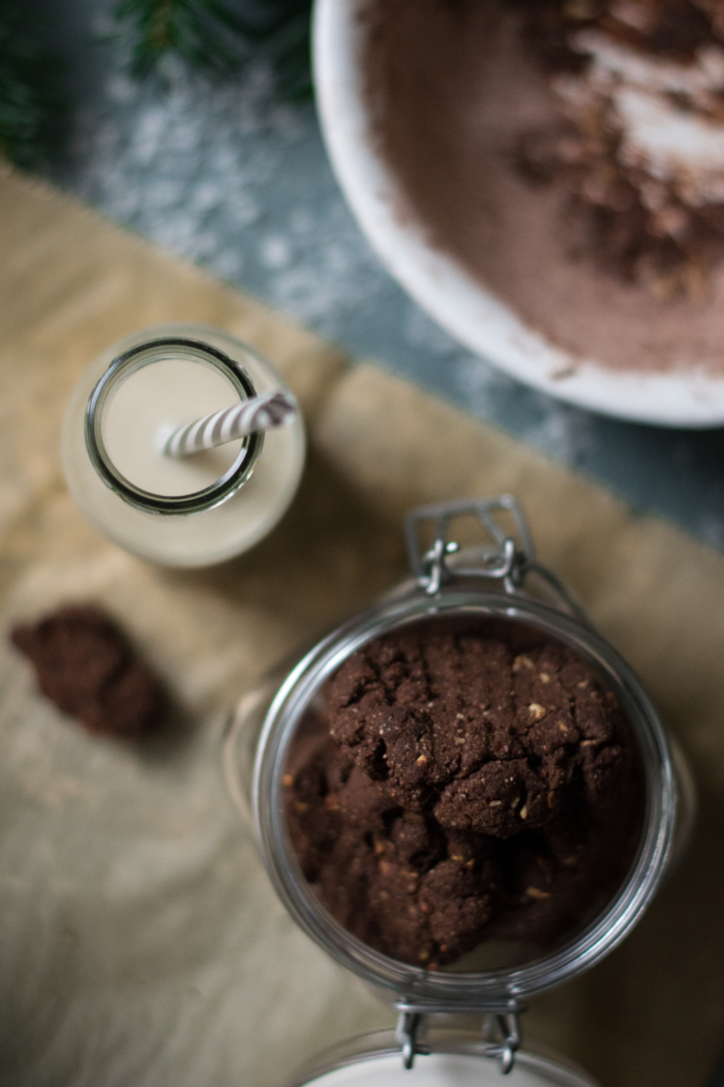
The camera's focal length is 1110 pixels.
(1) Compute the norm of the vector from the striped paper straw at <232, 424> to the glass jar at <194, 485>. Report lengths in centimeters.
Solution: Looks like 5.9 centimeters.
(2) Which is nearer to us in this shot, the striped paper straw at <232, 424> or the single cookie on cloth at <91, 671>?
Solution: Should be the striped paper straw.
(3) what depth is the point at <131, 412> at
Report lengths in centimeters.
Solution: Somewhere near 30.4 centimeters.
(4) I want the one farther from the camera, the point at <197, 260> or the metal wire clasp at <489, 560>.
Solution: The point at <197, 260>, it's more distant.
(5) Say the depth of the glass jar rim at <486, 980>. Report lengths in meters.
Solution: About 0.285 meters.
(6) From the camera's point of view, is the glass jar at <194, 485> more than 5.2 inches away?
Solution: Yes.
